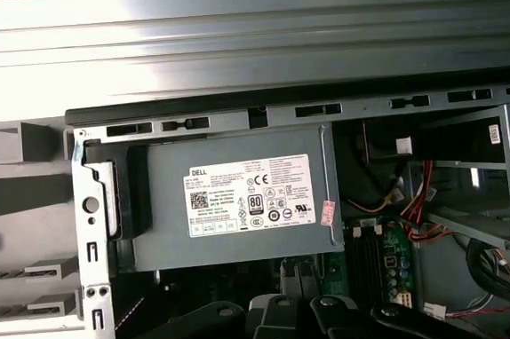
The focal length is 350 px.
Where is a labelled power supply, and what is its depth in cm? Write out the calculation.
Position in the image: (228, 201)
Endpoints: (152, 206), (336, 186)
Span in the image = √((336 − 152)² + (206 − 186)²) = 185 px
Real span ≈ 11.3 cm
Depth = focal length × real span / span in the image = 350 × 11.3 / 185 = 21.4 cm
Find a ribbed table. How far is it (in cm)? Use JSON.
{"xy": [274, 13], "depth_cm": 37.7}
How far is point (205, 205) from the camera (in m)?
0.215
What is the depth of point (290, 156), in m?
0.216
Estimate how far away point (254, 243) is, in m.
0.214
